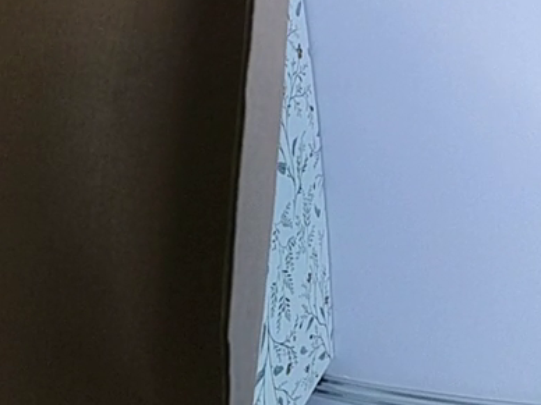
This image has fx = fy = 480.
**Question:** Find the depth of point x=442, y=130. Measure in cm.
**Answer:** 57.9cm

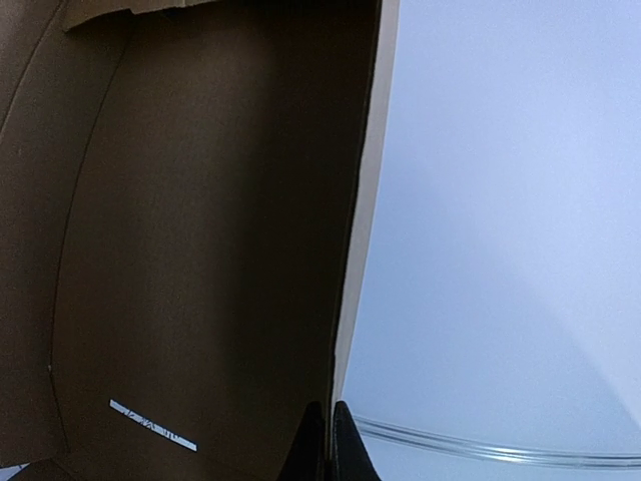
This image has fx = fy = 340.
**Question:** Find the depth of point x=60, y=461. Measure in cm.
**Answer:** 16.3cm

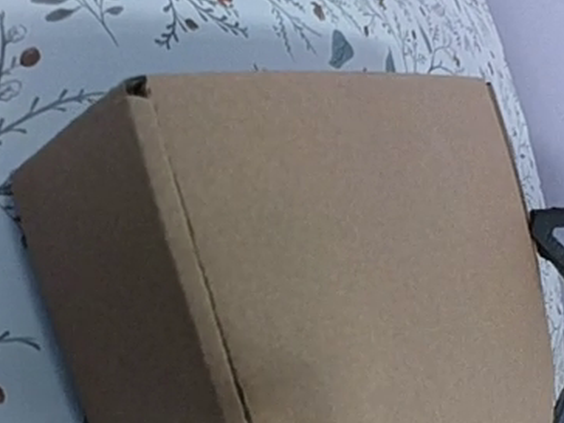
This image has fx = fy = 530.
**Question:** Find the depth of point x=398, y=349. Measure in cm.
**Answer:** 14.9cm

